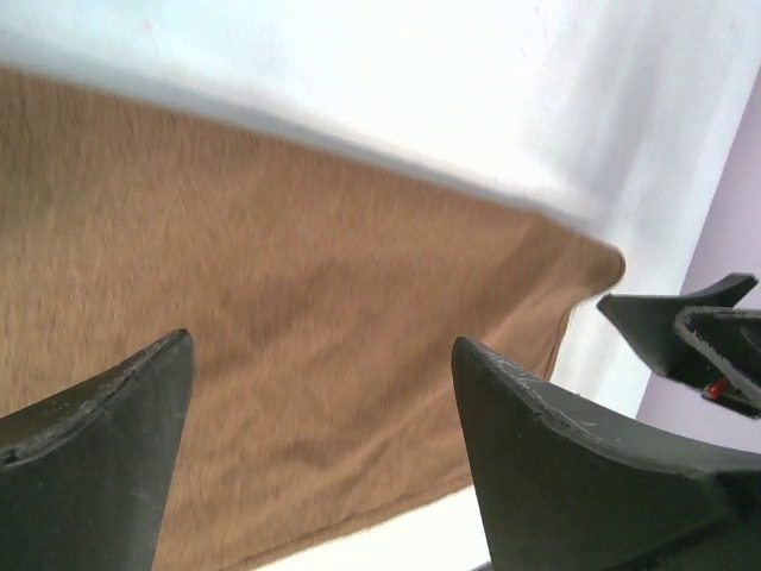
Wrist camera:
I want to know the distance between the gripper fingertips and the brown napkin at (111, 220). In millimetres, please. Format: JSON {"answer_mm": 99}
